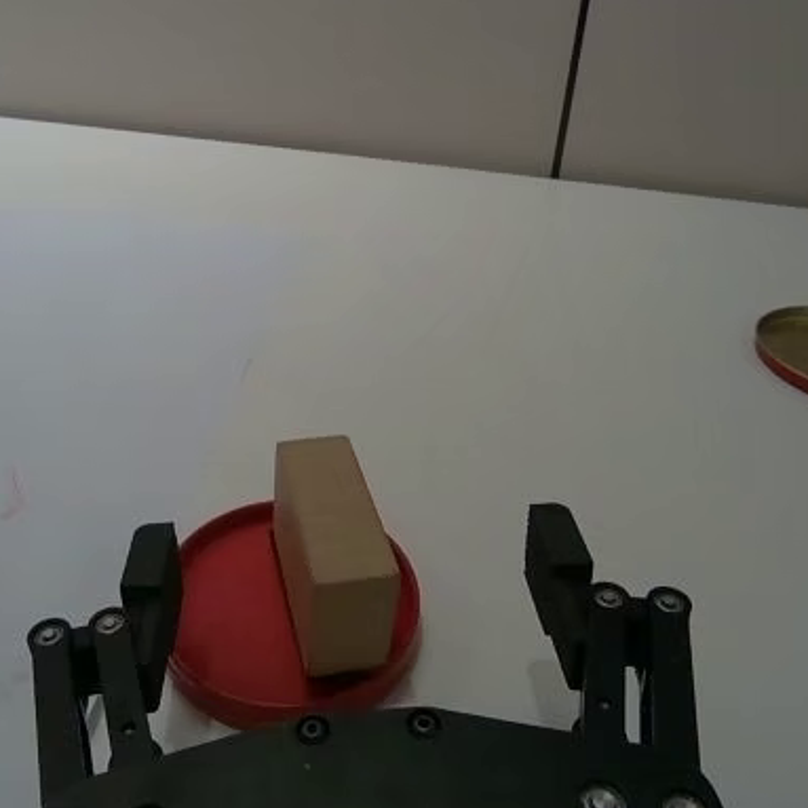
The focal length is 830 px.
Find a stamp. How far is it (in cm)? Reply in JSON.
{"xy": [336, 545], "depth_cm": 17.0}
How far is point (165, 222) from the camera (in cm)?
40.5
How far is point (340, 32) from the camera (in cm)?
45.9
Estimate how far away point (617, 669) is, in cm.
14.0
